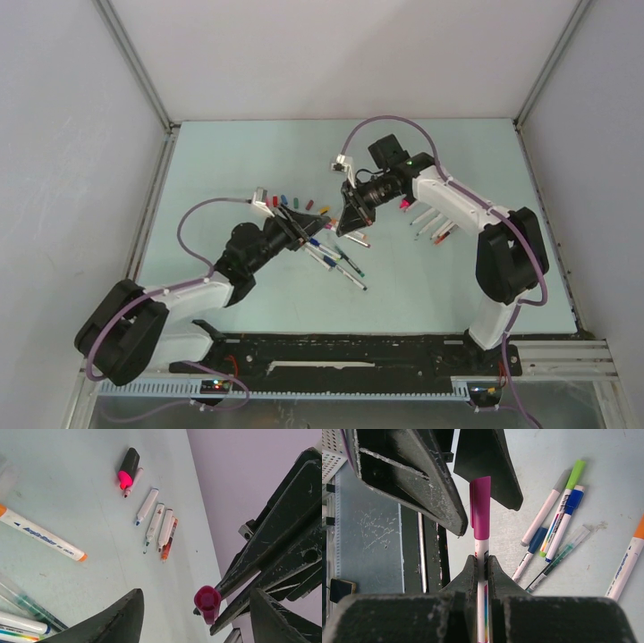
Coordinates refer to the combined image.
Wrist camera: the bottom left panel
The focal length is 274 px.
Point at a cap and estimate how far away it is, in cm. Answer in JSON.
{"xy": [207, 598], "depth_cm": 17.1}
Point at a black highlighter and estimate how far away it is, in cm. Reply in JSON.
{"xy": [128, 467], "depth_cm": 41.1}
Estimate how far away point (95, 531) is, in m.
0.336
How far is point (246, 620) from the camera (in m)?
0.823
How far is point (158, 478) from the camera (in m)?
0.528
